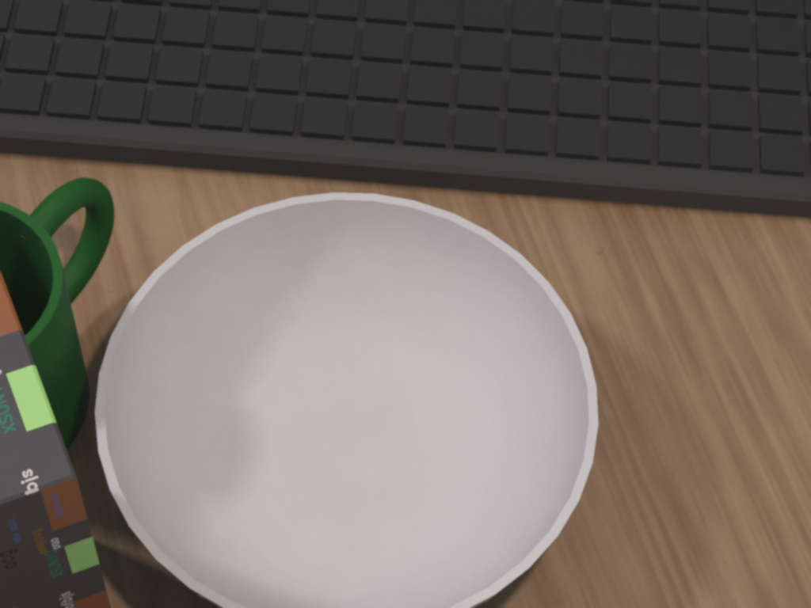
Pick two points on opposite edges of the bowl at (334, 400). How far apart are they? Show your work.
Real size ≈ 16.1 cm
Opposite edges: (96, 400), (596, 400)
Apparent size = 596 − 96 = 500 px
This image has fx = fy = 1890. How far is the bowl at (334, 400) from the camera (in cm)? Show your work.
Distance = focal length × real size / apparent size = 1890 × 16.1 / 500 = 60.9 cm
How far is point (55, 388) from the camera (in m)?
0.613
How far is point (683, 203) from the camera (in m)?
0.704
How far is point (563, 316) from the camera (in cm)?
62.7
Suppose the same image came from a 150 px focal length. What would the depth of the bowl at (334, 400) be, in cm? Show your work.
Distance = focal length × real size / apparent size = 150 × 16.1 / 500 = 4.8 cm
